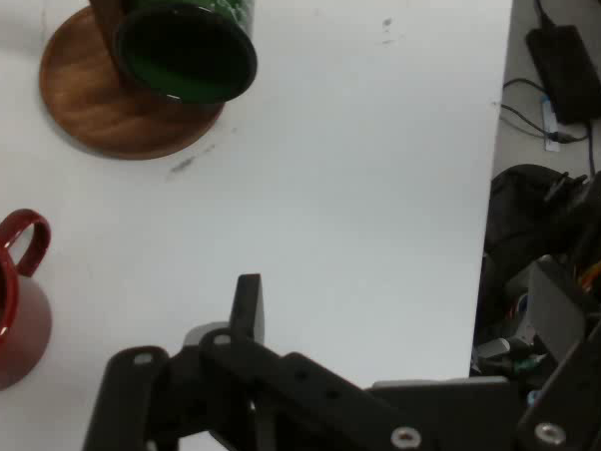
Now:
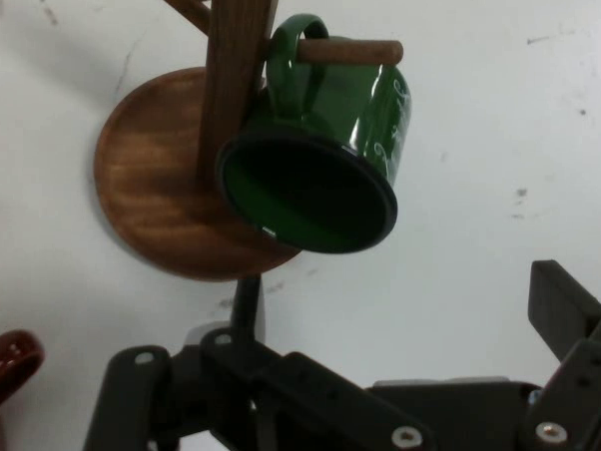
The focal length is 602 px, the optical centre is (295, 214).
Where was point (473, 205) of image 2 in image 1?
[350, 44]
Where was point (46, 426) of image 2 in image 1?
[73, 285]
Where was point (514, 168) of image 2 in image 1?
[377, 5]
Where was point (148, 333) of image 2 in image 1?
[125, 206]
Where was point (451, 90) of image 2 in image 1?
out of view
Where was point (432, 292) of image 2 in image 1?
[332, 118]
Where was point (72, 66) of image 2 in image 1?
[2, 33]
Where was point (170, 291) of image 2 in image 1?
[131, 173]
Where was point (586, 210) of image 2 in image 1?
[442, 20]
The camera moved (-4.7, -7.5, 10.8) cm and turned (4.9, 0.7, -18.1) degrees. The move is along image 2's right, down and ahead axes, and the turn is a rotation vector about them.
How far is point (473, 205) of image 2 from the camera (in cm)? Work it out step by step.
In image 1: (350, 44)
Lens distortion: small
Without the rotation = (350, 44) rotated by (-4.9, -0.7, 18.1) degrees = (383, 121)
Shift in x = 383 - 473 = -90 px
Pixels from centre = 383 - 295 = 88 px
Depth = (focal length * move right - pixels from centre * move ahead) / shift = (602 * (-4.7) - 88 * 10.8) / (-90) = (-2829.4 - 950.4) / (-90) = -3779.8 / (-90) = 42.0 cm
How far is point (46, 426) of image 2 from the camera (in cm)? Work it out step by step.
In image 1: (73, 285)
Lens distortion: small
Without the rotation = (73, 285) rotated by (-4.9, -0.7, 18.1) degrees = (43, 262)
Shift in y = 262 - 426 = -164 px
Pixels from centre = 262 - 214 = 48 px
Depth = (focal length * move down - pixels from centre * move ahead) / shift = (602 * (-7.5) - 48 * 10.8) / (-164) = (-4515 - 518.4) / (-164) = -5033.4 / (-164) = 30.7 cm
